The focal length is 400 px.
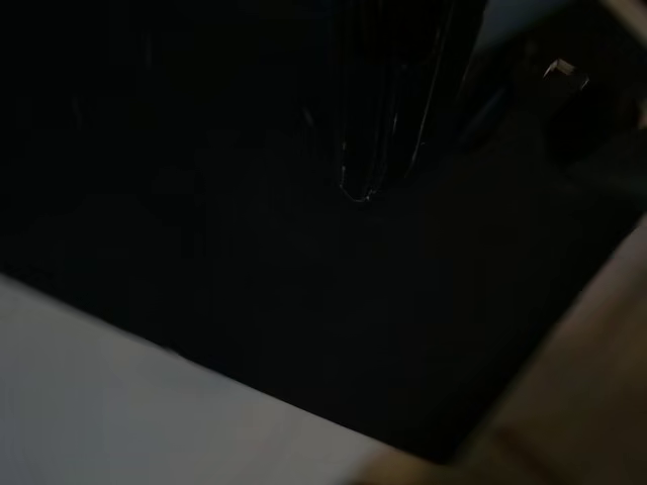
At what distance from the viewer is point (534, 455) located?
0.885m

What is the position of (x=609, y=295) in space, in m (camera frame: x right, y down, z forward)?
(0.564, 0.092, 0.792)

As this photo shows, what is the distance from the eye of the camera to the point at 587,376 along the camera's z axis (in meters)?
0.835

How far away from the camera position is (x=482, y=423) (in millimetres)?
844

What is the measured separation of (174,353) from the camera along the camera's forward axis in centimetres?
69.3

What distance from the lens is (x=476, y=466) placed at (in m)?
0.879

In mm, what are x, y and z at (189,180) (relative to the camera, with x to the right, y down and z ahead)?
(-196, -101, 585)

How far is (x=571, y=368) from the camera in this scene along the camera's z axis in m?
0.824

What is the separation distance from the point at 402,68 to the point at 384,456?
36.18 inches

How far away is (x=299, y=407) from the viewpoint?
2.538 ft

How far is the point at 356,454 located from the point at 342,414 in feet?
0.406

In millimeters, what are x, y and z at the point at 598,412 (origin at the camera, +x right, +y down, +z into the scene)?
(600, 357, 872)

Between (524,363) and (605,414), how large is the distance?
0.257 meters

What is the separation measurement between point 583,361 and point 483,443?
0.886ft

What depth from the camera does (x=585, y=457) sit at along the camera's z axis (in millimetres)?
906

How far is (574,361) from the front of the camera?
821 millimetres
